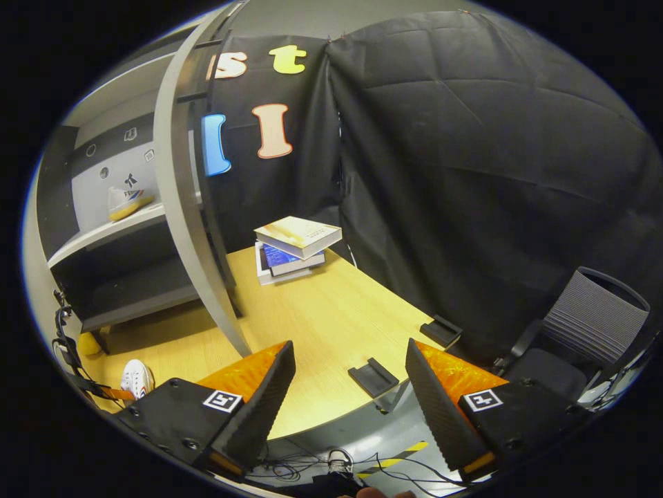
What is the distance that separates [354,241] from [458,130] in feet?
2.276

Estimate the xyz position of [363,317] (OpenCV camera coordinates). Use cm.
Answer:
(7.2, 17.8, 47.4)

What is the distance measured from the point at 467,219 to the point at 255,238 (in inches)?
32.05

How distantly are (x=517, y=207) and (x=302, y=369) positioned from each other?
2.393 feet

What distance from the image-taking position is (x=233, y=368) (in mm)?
98

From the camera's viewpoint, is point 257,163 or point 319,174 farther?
point 319,174

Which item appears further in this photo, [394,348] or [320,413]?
[394,348]

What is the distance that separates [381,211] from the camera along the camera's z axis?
0.880m

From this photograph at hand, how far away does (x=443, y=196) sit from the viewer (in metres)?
0.641

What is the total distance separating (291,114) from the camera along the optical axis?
0.804 metres

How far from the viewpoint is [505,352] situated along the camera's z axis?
591 millimetres

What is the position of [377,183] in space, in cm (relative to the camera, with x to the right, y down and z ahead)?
(18.6, -30.8, 85.4)

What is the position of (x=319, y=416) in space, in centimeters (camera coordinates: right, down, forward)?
(-2.7, 29.6, 24.8)

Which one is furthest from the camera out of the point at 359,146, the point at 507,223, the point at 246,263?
the point at 359,146

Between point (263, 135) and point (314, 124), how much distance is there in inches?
10.40

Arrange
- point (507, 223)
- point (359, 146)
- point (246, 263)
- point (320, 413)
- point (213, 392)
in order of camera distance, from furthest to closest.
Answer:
point (359, 146) > point (246, 263) > point (507, 223) > point (320, 413) > point (213, 392)

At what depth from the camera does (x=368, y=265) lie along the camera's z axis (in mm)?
991

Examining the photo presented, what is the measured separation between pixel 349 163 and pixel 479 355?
1.148 m

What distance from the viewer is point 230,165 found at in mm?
707

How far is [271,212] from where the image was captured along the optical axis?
896 mm

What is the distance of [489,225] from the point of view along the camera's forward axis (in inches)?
21.75

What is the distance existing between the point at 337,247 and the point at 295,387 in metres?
0.797

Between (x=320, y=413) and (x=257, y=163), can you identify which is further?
(x=257, y=163)
